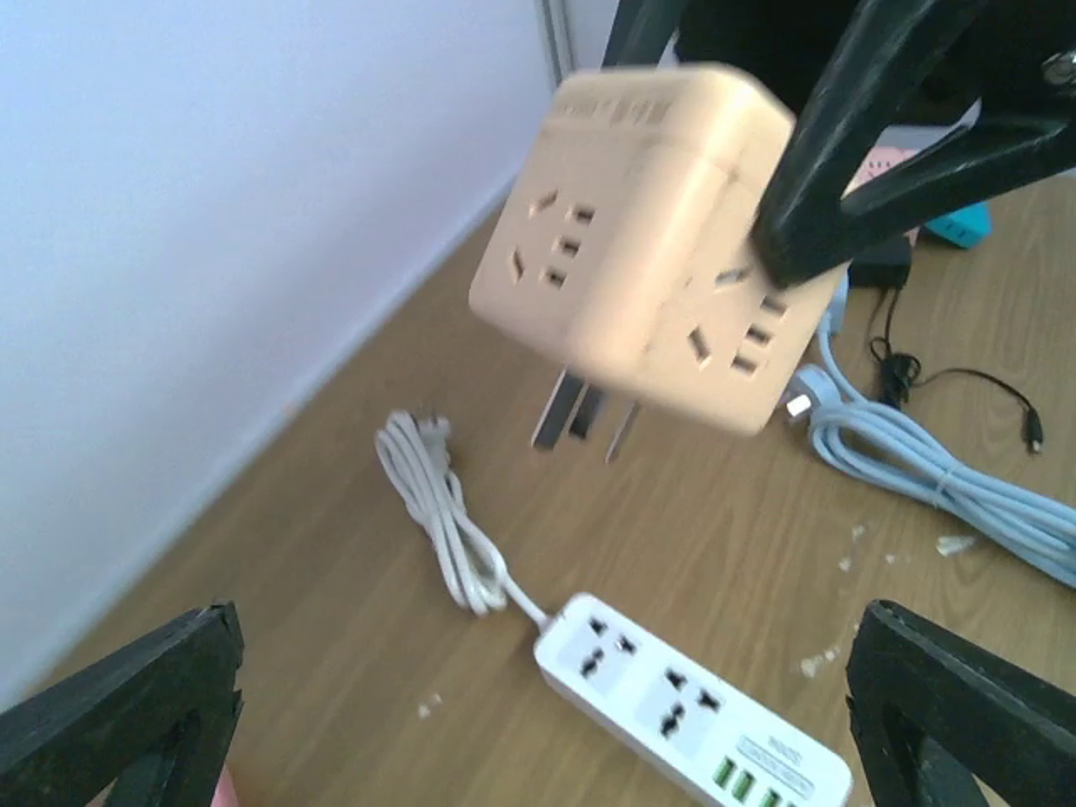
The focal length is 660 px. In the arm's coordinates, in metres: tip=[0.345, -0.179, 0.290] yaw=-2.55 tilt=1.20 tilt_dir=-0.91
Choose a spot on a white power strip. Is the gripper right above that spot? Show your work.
White power strip: pixel (718, 743)
Where the gripper would land: below the image
Error right in the image: about 0.037 m
Error up in the image: about 0.056 m
Image right, in the arm's axes = (cos(yaw), sin(yaw)) = (cos(-2.55), sin(-2.55)) = (-0.830, -0.558)
Image up, in the arm's axes = (-sin(yaw), cos(yaw)) = (0.558, -0.830)
Move = error right * image right + error up * image up = 0.037 * (-0.830, -0.558) + 0.056 * (0.558, -0.830) = (0.001, -0.067) m
New position = tip + move = (0.345, -0.179) + (0.001, -0.067) = (0.346, -0.246) m
Length of the move = sqrt(0.001^2 + (-0.067)^2) = 0.067 m
Lined up (within 0.02 m)? 0.067 >= 0.02, so no
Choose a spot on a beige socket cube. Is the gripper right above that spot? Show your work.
Beige socket cube: pixel (617, 268)
Where the gripper would land: below the image
Error right in the image: about 0.019 m
Error up in the image: about 0.056 m
Image right, in the arm's axes = (cos(yaw), sin(yaw)) = (cos(-2.55), sin(-2.55)) = (-0.830, -0.558)
Image up, in the arm's axes = (-sin(yaw), cos(yaw)) = (0.558, -0.830)
Move = error right * image right + error up * image up = 0.019 * (-0.830, -0.558) + 0.056 * (0.558, -0.830) = (0.015, -0.057) m
New position = tip + move = (0.345, -0.179) + (0.015, -0.057) = (0.360, -0.236) m
Length of the move = sqrt(0.015^2 + (-0.057)^2) = 0.059 m
Lined up (within 0.02 m)? 0.059 >= 0.02, so no
